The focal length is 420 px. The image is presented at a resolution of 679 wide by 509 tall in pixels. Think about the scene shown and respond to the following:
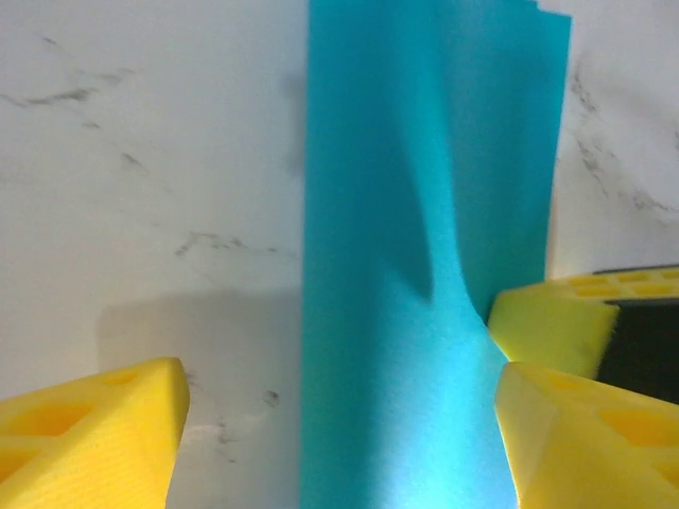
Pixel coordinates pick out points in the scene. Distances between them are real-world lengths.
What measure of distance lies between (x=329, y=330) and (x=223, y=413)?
3.6 cm

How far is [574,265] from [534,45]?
0.075m

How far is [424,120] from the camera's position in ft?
0.379

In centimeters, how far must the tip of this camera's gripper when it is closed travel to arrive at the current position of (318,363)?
2.3

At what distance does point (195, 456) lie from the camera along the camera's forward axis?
0.110m

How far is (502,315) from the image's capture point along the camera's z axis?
0.129 meters

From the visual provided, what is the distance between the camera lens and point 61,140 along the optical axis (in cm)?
8.7

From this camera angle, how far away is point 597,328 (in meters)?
0.098

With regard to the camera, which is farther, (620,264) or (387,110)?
(620,264)

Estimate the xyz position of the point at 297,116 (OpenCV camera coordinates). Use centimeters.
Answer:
(-1.0, -3.4, 10.3)

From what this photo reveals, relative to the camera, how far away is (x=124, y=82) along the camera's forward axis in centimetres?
8.9

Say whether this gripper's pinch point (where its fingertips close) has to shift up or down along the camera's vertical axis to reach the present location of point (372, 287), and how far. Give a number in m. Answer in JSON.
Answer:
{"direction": "up", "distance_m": 0.020}

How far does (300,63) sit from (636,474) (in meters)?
0.101

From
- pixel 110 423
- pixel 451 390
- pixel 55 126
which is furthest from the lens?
pixel 451 390

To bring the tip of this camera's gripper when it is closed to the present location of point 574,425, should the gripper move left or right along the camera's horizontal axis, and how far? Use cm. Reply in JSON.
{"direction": "right", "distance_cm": 3.6}

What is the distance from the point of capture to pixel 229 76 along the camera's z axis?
0.316ft

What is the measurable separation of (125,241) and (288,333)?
4.6cm

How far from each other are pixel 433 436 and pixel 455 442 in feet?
0.034

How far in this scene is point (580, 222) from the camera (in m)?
0.143

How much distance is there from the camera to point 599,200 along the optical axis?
14.4 centimetres

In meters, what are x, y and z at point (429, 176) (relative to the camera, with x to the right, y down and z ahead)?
(0.026, -0.022, 0.119)

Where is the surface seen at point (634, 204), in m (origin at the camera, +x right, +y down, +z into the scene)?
(0.109, -0.018, 0.151)

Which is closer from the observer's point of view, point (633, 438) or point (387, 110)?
point (633, 438)

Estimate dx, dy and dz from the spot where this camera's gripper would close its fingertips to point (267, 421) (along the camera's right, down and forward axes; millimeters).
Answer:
(-21, 17, 20)

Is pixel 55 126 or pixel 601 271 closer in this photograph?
pixel 55 126

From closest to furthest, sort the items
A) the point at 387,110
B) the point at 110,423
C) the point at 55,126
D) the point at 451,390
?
1. the point at 110,423
2. the point at 55,126
3. the point at 387,110
4. the point at 451,390

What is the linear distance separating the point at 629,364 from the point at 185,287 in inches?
4.21
